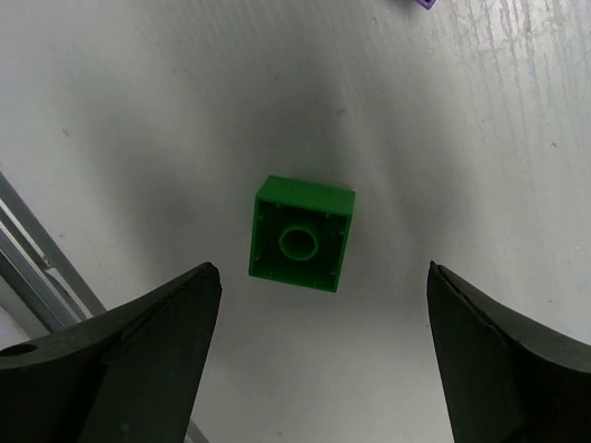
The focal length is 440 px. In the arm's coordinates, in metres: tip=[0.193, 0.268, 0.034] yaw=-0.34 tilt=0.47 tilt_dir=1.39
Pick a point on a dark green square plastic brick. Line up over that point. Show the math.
Dark green square plastic brick: at (302, 218)
Spot straight below the gripper: (323, 271)
Gap right in the picture ≈ -0.007 m
Gap up in the picture ≈ 0.018 m
Picture right, in the arm's axes = (cos(yaw), sin(yaw)) = (cos(-0.34), sin(-0.34)) = (0.943, -0.333)
Picture up, in the arm's axes = (-sin(yaw), cos(yaw)) = (0.333, 0.943)
Move = gap right × picture right + gap up × picture up = -0.007 × (0.943, -0.333) + 0.018 × (0.333, 0.943) = (-0.001, 0.019) m
Goal = tip + move = (0.193, 0.268) + (-0.001, 0.019) = (0.192, 0.287) m
Length of the move = √((-0.001)² + 0.019²) = 0.019 m
Lined up already (within 0.02 m)? 0.019 < 0.02, so yes
